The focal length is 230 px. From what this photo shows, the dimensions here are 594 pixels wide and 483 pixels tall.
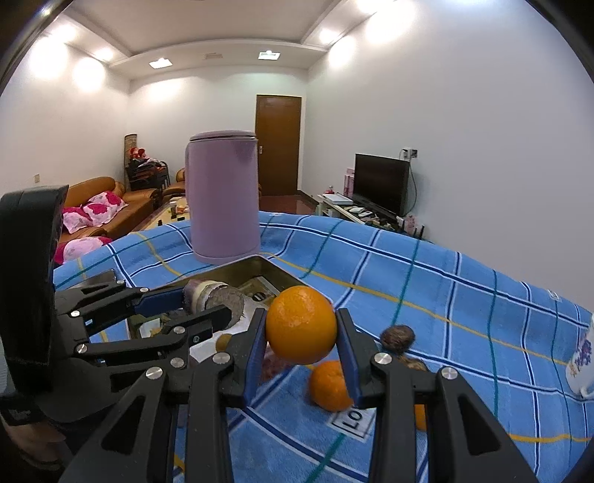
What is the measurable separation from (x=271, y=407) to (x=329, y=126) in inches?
134.69

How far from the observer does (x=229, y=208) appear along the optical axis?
357mm

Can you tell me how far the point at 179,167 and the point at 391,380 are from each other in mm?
4557

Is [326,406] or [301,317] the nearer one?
[301,317]

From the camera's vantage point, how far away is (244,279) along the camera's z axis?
0.325 meters

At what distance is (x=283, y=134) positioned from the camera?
3916mm

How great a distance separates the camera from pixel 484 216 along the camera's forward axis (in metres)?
1.023

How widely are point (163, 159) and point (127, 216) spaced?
210.9 centimetres

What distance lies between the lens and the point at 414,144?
150.7cm

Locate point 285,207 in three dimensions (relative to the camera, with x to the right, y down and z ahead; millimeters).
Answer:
(-237, -768, 3575)

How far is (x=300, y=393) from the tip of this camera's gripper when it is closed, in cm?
10.2

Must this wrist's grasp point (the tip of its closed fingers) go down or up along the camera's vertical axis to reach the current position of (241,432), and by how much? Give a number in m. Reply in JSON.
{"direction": "down", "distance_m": 0.105}

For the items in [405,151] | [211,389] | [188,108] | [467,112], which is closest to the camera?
[211,389]

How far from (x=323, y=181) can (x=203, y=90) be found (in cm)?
291.2

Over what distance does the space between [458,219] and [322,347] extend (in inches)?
61.32

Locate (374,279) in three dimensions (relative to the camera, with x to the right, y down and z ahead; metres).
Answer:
(0.114, 0.035, 0.334)

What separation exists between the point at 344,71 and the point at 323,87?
2.371 ft

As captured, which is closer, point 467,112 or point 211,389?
point 211,389

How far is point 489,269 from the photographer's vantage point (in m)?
0.286

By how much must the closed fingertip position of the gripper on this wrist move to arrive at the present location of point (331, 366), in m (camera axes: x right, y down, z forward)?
(0.025, 0.055, 0.043)

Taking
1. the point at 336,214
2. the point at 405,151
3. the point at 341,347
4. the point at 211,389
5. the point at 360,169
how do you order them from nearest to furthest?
the point at 211,389
the point at 341,347
the point at 405,151
the point at 360,169
the point at 336,214

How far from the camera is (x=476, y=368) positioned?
183 millimetres

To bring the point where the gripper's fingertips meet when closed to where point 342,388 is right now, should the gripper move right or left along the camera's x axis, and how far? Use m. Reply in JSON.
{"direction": "right", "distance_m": 0.032}

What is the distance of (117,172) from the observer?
2.942 meters

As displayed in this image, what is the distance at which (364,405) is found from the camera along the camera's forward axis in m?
0.064

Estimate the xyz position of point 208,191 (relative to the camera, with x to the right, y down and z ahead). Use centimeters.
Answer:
(-15.0, -10.5, 33.8)

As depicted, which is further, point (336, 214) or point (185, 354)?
point (336, 214)
